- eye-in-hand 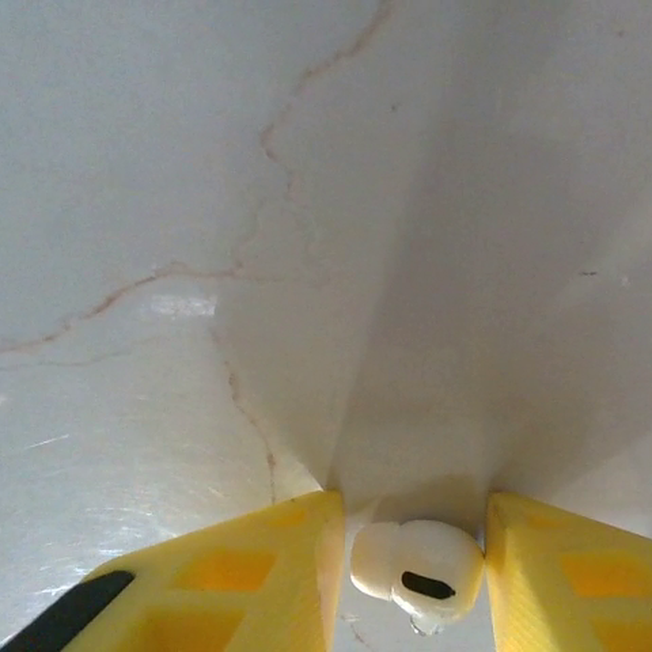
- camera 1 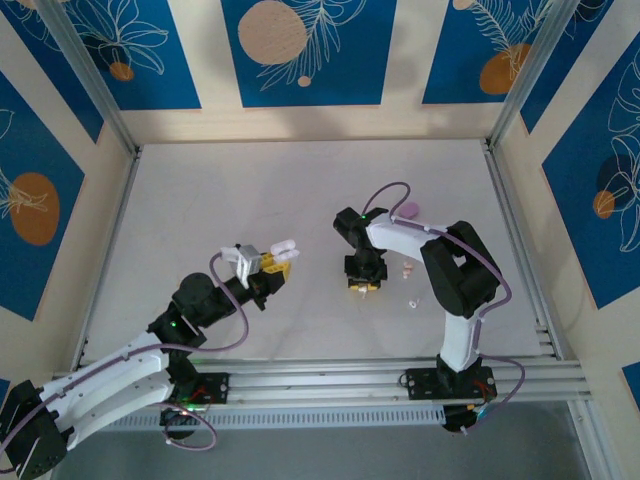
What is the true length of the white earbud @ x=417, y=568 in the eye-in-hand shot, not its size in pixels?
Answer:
2.3 centimeters
